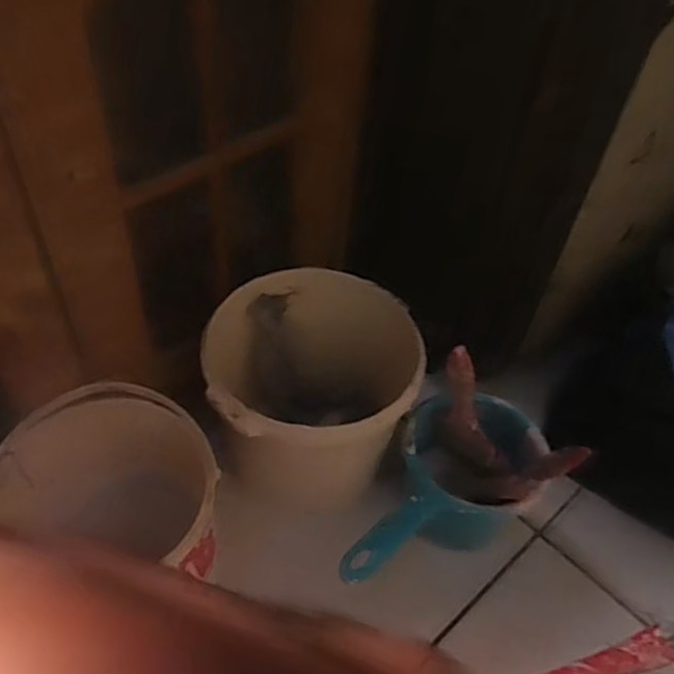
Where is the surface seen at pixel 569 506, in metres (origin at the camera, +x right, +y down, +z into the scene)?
(0.263, 0.193, 0.718)

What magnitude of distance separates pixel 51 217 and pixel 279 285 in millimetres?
251

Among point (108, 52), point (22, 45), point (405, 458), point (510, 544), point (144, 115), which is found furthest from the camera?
point (510, 544)

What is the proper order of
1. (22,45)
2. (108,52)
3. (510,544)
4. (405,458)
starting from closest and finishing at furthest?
1. (22,45)
2. (108,52)
3. (405,458)
4. (510,544)

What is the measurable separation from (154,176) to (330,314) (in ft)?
0.799

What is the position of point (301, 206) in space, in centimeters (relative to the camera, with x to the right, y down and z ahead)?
(-3.7, -13.3, 66.3)

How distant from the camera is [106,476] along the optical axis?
592mm

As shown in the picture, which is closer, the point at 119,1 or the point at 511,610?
the point at 119,1

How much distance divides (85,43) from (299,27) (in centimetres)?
19.3

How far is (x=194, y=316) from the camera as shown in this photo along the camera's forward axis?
66.8 centimetres

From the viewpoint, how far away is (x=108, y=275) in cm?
52.3

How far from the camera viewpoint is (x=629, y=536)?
2.307ft

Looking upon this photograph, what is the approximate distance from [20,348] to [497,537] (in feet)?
1.673

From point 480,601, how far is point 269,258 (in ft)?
1.397

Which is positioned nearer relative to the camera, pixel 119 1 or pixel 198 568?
pixel 119 1

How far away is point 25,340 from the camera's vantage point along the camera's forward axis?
1.619 ft

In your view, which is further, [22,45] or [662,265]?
[662,265]

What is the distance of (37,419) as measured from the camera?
53.4cm

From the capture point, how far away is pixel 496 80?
26.61 inches

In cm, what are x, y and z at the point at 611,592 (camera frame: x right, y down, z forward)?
(29.0, 27.1, 66.5)

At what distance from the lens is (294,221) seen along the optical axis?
26.32 inches

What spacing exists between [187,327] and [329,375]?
0.168 meters

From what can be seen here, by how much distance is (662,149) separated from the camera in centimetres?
68.7
